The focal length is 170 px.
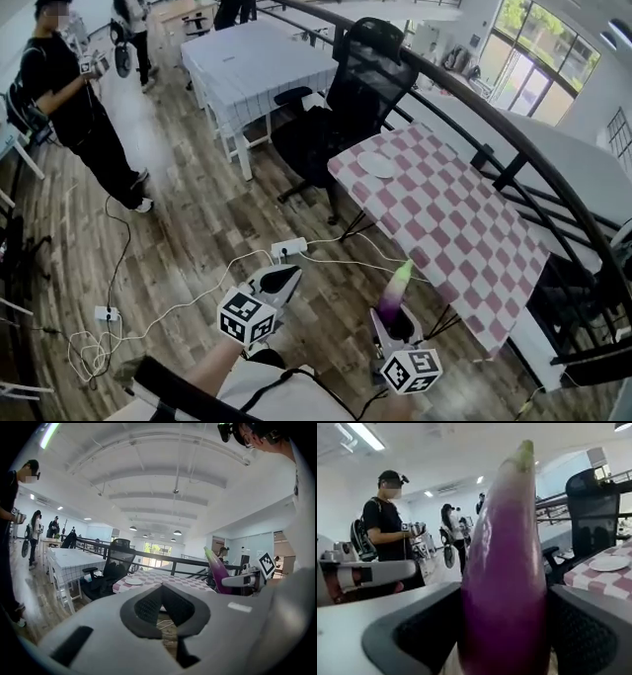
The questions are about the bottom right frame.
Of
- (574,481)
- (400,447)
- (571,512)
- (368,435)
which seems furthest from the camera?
(400,447)

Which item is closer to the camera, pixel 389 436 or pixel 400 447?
pixel 389 436

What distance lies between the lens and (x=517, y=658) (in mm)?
92

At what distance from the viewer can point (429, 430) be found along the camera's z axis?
3628mm

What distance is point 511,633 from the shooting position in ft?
0.306

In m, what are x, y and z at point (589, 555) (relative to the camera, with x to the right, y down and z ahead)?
(0.817, 0.083, 1.112)

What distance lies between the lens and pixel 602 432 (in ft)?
12.631

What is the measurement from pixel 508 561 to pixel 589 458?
259.19 inches

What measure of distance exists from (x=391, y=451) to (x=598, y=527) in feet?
15.809

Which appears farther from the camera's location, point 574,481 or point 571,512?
point 571,512

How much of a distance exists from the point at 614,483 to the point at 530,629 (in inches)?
44.19

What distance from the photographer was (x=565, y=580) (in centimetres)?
73.8

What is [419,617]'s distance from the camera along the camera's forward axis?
0.081 m

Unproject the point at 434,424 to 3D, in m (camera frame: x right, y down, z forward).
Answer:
(-1.061, -2.828, 3.444)

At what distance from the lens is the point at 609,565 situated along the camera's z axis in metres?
0.600

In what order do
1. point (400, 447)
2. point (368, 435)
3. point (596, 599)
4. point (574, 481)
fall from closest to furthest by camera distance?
point (596, 599), point (574, 481), point (368, 435), point (400, 447)

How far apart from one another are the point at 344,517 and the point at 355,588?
4.396 metres

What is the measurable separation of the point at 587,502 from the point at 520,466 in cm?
122.3

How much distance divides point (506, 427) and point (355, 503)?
14.691 ft

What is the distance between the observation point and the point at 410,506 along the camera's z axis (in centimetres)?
543.3

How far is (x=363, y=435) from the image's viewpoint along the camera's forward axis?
2.274 metres

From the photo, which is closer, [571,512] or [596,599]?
[596,599]

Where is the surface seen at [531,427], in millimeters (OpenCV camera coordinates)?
(1542, -3394, 3917)
